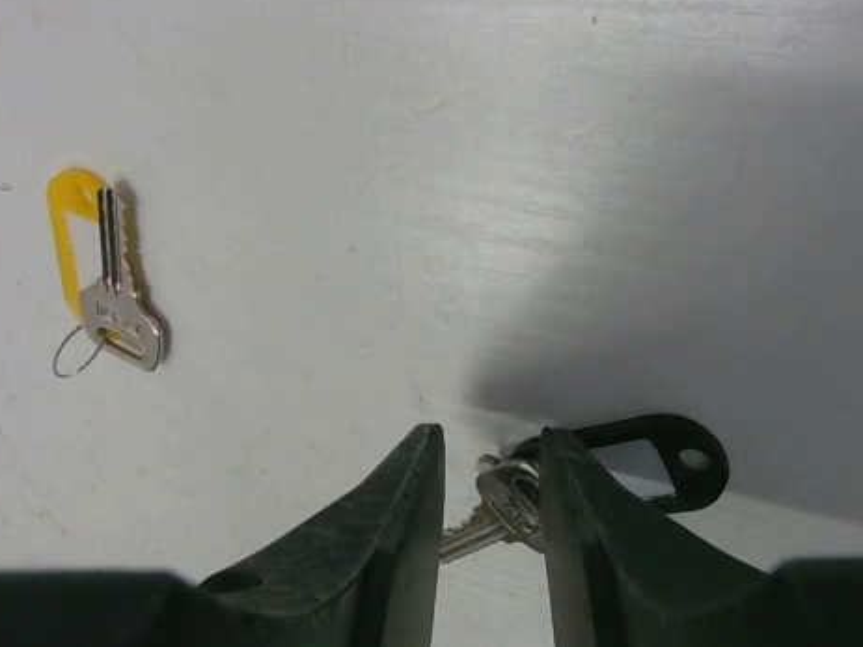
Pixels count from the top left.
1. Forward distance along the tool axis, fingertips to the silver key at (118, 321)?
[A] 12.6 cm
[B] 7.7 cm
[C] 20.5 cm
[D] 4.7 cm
[D] 4.7 cm
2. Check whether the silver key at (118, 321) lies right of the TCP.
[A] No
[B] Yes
[A] No
